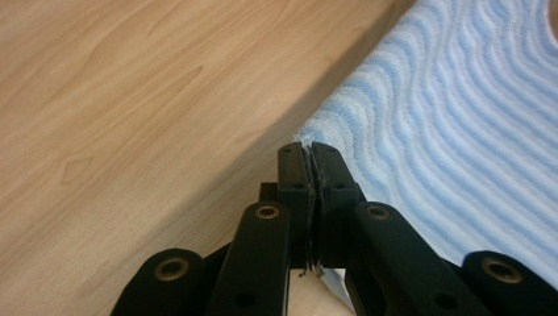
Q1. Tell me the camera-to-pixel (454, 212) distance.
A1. Somewhere near 7 inches.

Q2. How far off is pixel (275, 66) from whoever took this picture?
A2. Looks like 8 inches.

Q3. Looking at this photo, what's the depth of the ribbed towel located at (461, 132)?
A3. It's roughly 8 inches from the lens.

